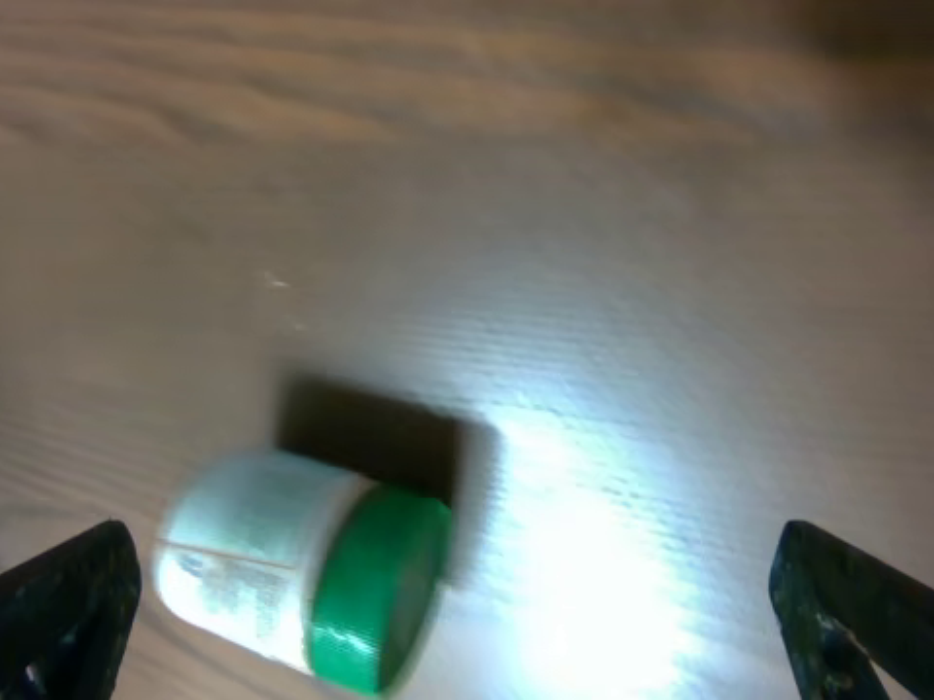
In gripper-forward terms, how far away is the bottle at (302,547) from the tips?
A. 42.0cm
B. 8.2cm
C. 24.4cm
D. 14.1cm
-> B
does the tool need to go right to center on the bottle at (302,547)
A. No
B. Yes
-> A
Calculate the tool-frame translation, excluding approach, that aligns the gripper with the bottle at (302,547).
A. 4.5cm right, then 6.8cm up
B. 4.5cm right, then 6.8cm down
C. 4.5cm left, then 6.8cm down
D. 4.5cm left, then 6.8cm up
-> C
